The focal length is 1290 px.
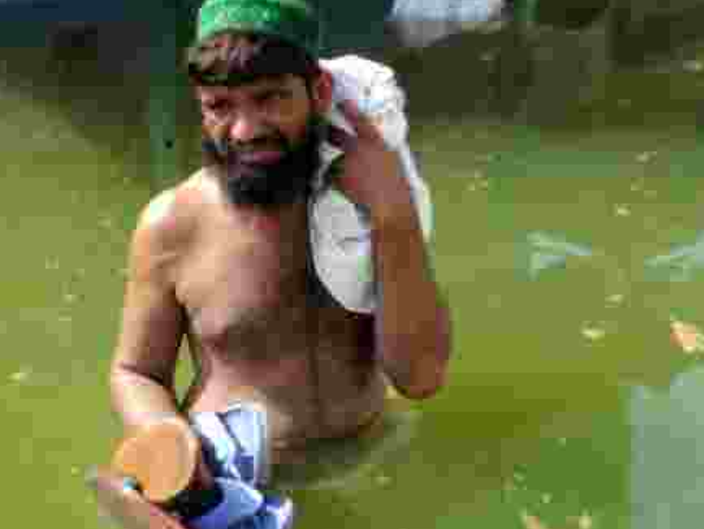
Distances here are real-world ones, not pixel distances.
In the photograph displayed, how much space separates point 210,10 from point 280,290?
56 cm

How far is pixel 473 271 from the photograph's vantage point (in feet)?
12.7

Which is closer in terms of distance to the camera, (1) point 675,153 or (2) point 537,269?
(2) point 537,269

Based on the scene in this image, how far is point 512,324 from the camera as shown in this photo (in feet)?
11.7

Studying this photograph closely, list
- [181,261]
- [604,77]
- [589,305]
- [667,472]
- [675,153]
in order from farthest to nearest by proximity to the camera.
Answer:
[604,77]
[675,153]
[589,305]
[667,472]
[181,261]

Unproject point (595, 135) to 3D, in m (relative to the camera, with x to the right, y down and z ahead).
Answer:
(0.92, -0.50, 5.05)

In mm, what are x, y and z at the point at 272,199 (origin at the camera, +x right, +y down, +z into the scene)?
(-145, -118, 2353)

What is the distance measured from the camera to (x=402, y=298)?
7.73 feet

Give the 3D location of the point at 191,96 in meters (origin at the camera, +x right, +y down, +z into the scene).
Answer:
(-0.69, -0.72, 5.53)

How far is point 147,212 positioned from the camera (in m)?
2.46

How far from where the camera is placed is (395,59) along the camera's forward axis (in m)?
6.15

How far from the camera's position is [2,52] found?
6118 millimetres

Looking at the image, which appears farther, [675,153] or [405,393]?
[675,153]

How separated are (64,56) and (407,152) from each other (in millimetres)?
4091

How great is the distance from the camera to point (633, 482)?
290 cm

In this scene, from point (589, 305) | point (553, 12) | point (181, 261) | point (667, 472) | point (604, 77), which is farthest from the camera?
point (553, 12)

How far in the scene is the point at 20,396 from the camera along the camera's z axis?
317 cm

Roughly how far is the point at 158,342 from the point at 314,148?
1.71ft

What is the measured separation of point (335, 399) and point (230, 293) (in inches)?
14.1

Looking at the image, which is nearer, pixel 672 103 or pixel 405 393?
pixel 405 393

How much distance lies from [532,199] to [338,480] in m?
1.87

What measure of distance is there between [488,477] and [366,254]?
78 cm

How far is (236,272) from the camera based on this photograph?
2435 millimetres
